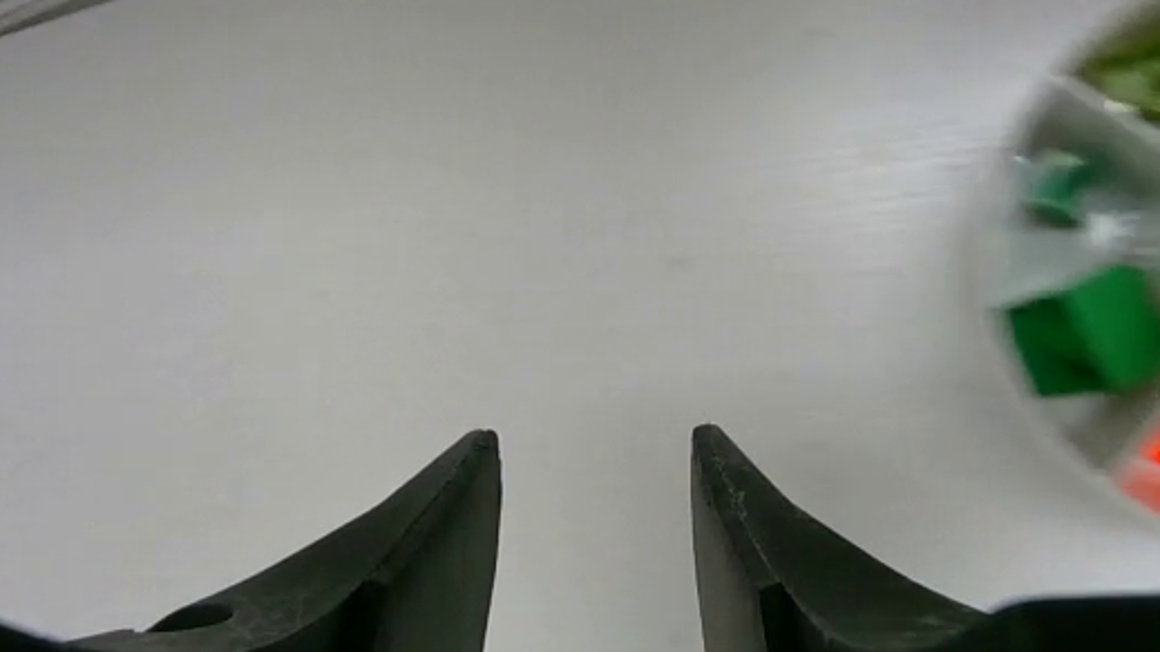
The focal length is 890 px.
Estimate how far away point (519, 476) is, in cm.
37.9
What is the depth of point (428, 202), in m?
0.387
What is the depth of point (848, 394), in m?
0.330
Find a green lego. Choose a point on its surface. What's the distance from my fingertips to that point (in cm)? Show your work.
Where the fingertips would meet: at (594, 446), depth ≈ 14.9 cm
Green lego: at (1096, 336), depth ≈ 23.8 cm
Forward = object depth - fingertip depth = 23.8 - 14.9 = 8.9 cm
Right of the fingertips ≈ 13.3 cm
Down from the fingertips ≈ -1.8 cm
Total distance = √(forward² + right² + down²) = √(8.9² + 13.3² + (-1.8)²) = 16.1 cm
